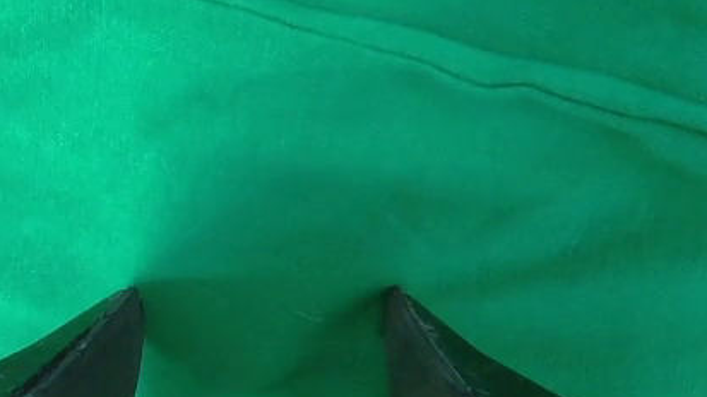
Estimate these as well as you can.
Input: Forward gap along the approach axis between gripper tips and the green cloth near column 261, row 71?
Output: 23 millimeters
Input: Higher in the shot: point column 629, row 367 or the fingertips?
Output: the fingertips
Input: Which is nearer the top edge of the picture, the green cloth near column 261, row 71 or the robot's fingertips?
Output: the green cloth near column 261, row 71
